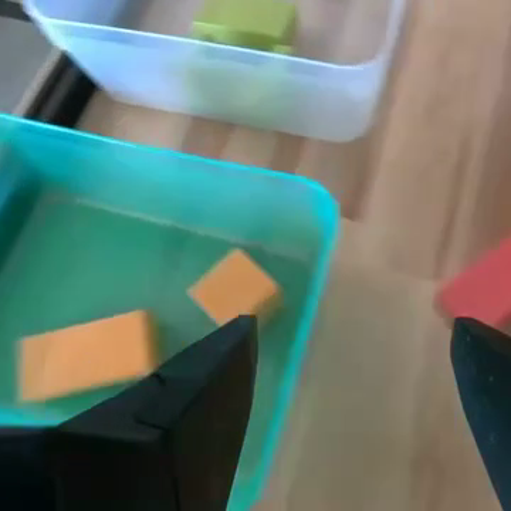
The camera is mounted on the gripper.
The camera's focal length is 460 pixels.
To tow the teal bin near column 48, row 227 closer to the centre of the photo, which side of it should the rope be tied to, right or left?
right
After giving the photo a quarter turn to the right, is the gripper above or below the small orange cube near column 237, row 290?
below
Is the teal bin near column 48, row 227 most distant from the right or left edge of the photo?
right
